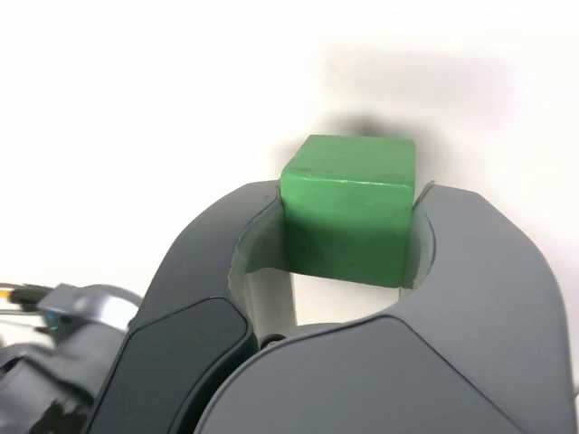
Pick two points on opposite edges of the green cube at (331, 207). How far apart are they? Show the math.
True size ≈ 3.6 cm
Opposite edges: (284, 204), (410, 213)
Size in the image = √((410 - 284)² + (213 - 204)²) = 126 px
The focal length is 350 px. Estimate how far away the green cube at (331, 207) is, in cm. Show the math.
Distance = focal length × true size / size in the image = 350 × 3.6 / 126 = 10.0 cm
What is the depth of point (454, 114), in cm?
19.5
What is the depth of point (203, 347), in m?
0.065
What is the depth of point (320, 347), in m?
0.059
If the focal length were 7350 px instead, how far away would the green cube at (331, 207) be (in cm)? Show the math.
Distance = focal length × true size / size in the image = 7350 × 3.6 / 126 = 210.0 cm
